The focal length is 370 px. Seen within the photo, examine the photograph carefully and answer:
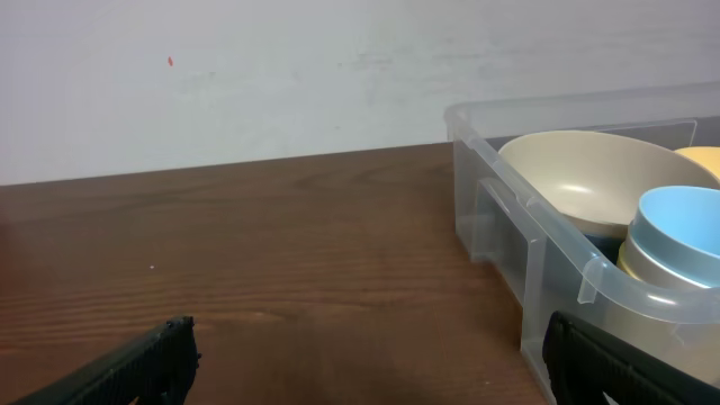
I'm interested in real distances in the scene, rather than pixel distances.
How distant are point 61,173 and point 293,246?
0.472 metres

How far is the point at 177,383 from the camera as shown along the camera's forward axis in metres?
0.086

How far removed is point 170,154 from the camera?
59.9 centimetres

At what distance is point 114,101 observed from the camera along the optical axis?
55.2 centimetres

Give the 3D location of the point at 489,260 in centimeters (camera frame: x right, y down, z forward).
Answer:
(12.7, 5.7, 36.4)

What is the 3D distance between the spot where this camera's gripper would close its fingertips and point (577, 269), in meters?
0.122

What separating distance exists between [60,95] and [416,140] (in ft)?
1.817

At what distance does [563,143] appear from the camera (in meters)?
0.376

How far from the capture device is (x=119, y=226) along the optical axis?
1.522ft

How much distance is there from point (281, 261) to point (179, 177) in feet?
0.995

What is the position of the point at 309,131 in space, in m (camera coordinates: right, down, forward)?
(-0.087, -0.119, 0.601)

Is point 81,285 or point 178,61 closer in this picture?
point 81,285

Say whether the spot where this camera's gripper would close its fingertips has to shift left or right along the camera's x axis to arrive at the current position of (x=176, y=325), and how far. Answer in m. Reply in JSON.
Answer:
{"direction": "left", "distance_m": 0.044}

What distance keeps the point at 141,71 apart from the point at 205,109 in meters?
0.100

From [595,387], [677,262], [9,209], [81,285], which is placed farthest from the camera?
[9,209]

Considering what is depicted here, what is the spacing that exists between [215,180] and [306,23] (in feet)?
0.887

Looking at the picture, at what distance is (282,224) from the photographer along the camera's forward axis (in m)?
0.447

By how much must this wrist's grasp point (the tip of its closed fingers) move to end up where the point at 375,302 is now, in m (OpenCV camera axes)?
(0.012, 0.055, 0.235)

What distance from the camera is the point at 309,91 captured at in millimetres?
570

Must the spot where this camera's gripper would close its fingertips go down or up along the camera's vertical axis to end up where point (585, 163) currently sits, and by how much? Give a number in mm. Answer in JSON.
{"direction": "up", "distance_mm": 75}

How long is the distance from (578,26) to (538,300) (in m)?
0.509

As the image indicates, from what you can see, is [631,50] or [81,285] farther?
[631,50]

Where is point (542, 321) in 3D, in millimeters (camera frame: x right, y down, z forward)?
(118, 77, 238)

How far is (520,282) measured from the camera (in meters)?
0.308

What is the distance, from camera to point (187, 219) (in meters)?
0.470

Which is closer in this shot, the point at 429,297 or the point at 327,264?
the point at 429,297

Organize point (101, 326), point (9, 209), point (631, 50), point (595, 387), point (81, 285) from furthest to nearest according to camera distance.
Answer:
point (631, 50) → point (9, 209) → point (81, 285) → point (101, 326) → point (595, 387)
